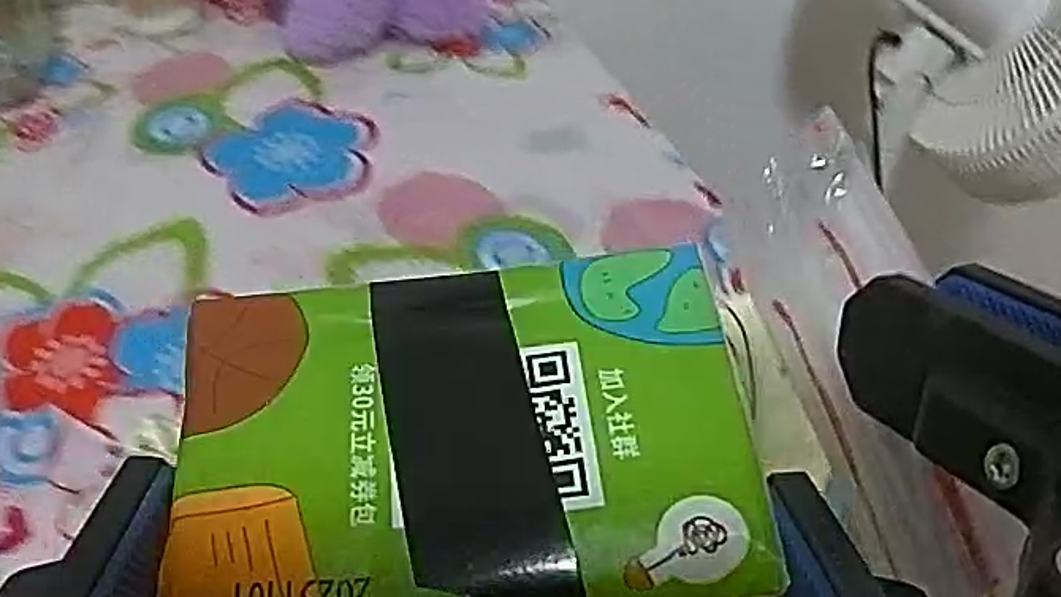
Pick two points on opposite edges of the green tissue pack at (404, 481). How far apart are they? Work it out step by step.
Physical size ≈ 6.8 cm
Edge pixels: (173, 506), (751, 444)
Size in the image = sqrt((751 - 173)^2 + (506 - 444)^2) = 581 px
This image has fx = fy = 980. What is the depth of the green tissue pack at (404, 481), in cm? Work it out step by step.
Distance = focal length * physical size / size in the image = 980 * 6.8 / 581 = 11.5 cm
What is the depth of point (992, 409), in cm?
9.5
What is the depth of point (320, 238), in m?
0.41
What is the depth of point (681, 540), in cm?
10.0
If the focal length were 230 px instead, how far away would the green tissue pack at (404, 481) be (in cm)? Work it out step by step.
Distance = focal length * physical size / size in the image = 230 * 6.8 / 581 = 2.7 cm
